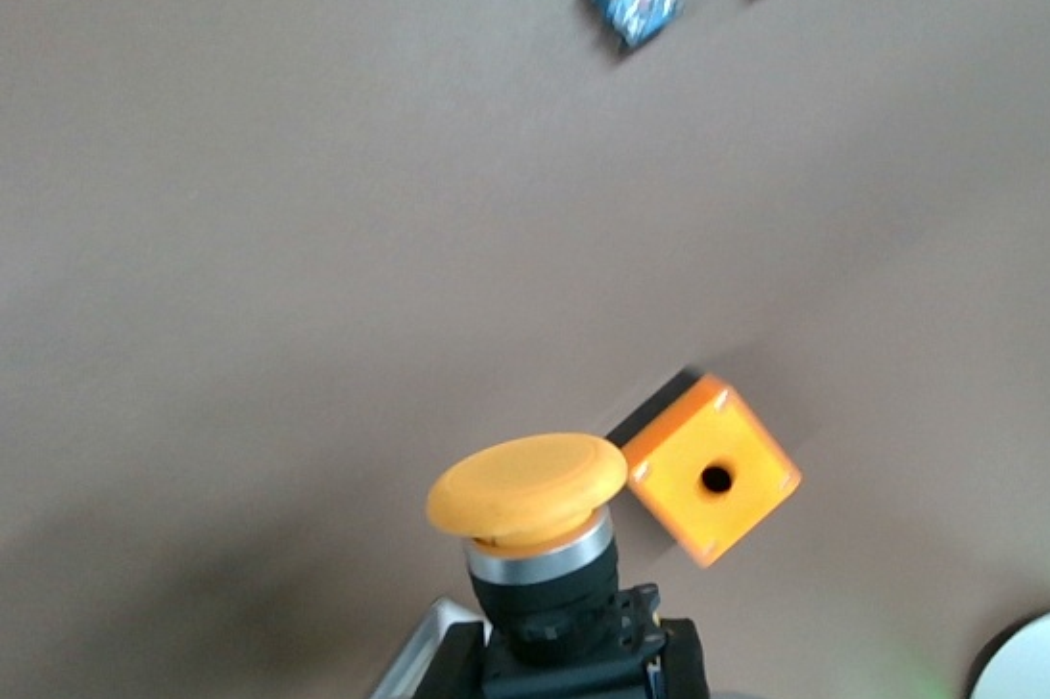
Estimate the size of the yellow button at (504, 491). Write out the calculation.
Actual size ≈ 3.7 cm
Edges: (430, 491), (619, 491)
Size in the image = 619 - 430 = 189 px
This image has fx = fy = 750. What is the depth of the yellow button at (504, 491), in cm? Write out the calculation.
Distance = focal length · actual size / size in the image = 750 · 3.7 / 189 = 14.7 cm
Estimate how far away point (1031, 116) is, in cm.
47.6
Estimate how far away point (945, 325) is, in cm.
49.9
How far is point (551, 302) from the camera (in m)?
0.433
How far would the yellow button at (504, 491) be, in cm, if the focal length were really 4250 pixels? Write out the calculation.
Distance = focal length · actual size / size in the image = 4250 · 3.7 / 189 = 83.2 cm
